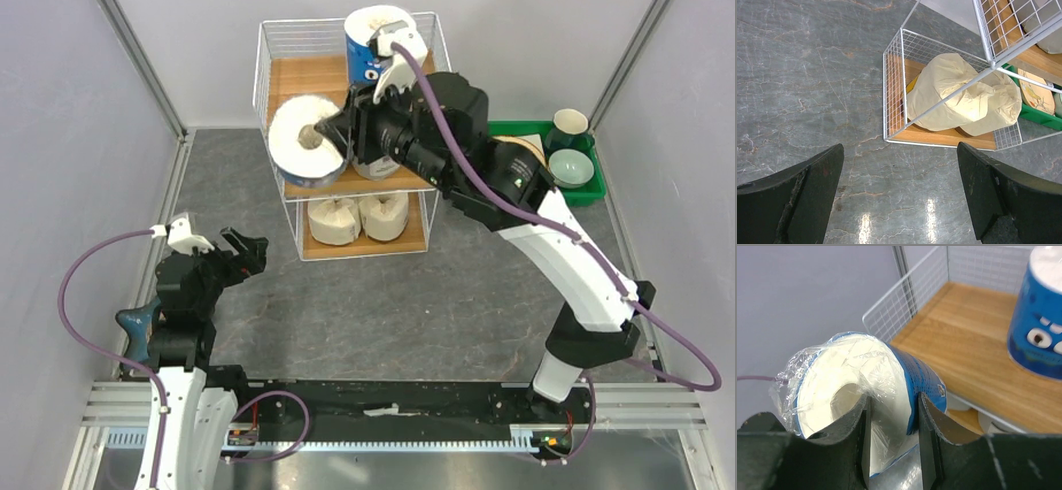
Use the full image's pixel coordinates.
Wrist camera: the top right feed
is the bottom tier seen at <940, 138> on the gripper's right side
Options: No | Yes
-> Yes
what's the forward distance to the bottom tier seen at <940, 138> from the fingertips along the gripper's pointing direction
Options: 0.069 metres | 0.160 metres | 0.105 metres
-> 0.160 metres
